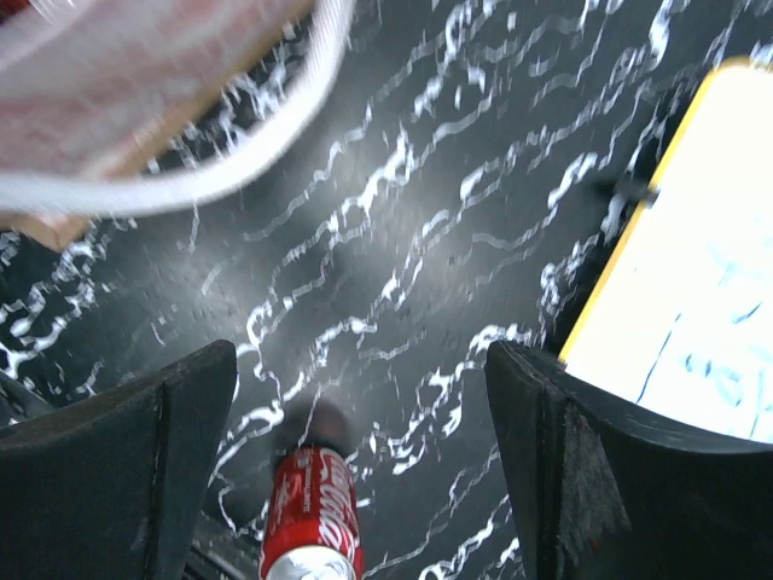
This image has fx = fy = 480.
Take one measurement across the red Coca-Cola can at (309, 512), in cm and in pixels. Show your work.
Actual span ≈ 5.7 cm
Edge pixels: (269, 512), (355, 512)
Span in pixels = 355 - 269 = 86 px
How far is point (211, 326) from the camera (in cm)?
35.8
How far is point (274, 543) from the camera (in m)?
0.29
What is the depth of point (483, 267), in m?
0.38
